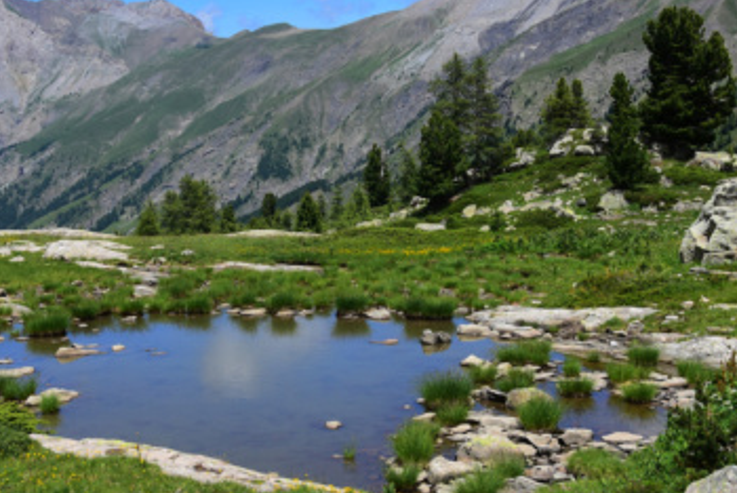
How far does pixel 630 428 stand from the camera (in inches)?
899

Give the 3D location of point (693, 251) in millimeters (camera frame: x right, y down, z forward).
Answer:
(19328, 260, 43066)

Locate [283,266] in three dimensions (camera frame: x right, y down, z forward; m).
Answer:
(-6.36, 1.40, 55.01)

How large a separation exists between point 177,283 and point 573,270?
84.2 feet

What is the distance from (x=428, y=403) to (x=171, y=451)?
9075mm

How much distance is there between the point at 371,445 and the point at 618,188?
177 feet

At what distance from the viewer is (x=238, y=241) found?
68.5 metres

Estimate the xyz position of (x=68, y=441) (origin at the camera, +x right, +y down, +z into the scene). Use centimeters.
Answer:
(-831, 534, 2097)

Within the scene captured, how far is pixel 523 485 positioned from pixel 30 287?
126 feet

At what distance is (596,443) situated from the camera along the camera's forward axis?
2137cm

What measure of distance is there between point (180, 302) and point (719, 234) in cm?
3127

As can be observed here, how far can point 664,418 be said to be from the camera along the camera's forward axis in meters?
23.6

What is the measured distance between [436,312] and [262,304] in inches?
427

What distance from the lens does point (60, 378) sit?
2977 cm

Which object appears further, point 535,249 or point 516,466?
point 535,249

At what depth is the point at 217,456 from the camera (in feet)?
72.3

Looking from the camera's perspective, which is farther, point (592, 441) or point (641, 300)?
point (641, 300)

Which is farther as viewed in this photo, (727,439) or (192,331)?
(192,331)

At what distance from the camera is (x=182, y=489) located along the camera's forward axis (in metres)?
17.4

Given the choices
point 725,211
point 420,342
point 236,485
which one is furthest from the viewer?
point 725,211

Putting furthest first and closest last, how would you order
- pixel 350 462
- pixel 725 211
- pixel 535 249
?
pixel 535 249, pixel 725 211, pixel 350 462

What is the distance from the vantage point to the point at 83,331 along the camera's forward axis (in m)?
39.0

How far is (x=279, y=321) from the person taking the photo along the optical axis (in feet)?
135
